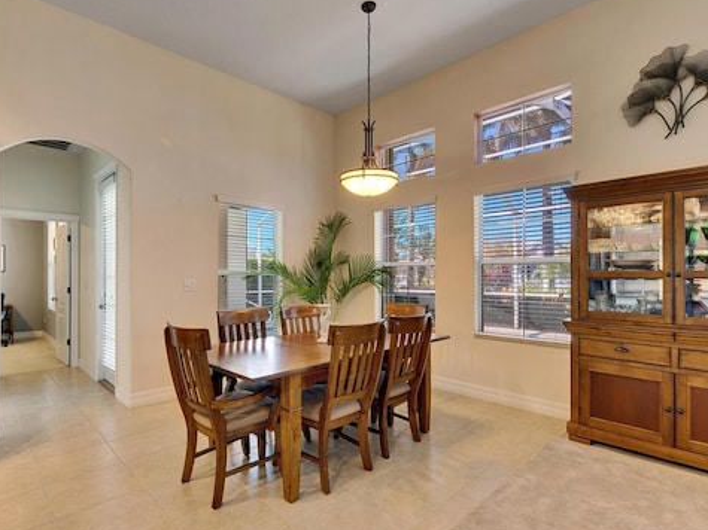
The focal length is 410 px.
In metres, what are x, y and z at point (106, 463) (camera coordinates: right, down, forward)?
(-1.72, 1.38, 2.71)

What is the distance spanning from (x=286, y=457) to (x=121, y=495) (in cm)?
103

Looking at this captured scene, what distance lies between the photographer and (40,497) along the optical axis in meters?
2.27

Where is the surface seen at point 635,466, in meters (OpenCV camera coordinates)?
(1.90, 1.38, 2.91)

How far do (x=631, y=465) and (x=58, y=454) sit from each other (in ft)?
13.3

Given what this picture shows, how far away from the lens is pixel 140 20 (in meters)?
3.65

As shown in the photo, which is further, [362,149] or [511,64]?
[362,149]

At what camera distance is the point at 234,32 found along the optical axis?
3873 millimetres

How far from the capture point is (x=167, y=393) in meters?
4.13

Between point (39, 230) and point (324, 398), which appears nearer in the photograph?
point (324, 398)

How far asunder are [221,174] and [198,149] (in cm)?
36

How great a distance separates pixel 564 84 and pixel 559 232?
53.3 inches

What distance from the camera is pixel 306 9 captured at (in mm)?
3570

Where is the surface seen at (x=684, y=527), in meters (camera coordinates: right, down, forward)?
(1.71, 1.37, 2.24)

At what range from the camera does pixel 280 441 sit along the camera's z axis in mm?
2365

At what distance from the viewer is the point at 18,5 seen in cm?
324

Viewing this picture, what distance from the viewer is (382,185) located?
334 cm

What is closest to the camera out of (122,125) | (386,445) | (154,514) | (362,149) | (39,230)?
(154,514)

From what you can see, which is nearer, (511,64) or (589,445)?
(589,445)

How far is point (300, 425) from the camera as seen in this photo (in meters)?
2.36

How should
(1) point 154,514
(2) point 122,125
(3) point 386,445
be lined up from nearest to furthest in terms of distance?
1. (1) point 154,514
2. (3) point 386,445
3. (2) point 122,125

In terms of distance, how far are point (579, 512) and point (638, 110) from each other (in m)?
3.04

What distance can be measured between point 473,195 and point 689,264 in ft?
6.44
